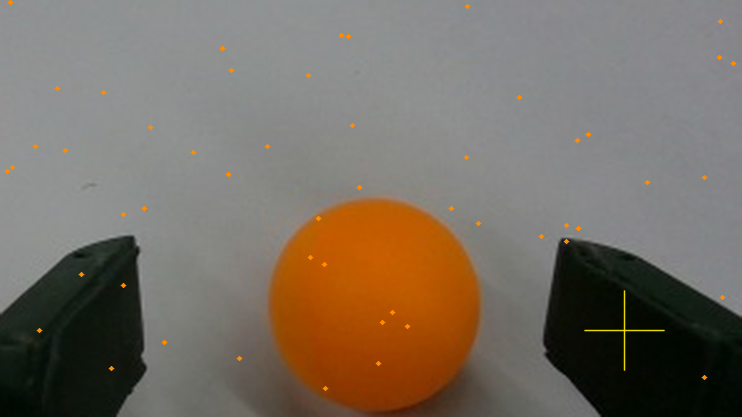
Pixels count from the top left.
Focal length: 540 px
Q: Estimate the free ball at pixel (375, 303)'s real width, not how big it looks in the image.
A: Around 38mm
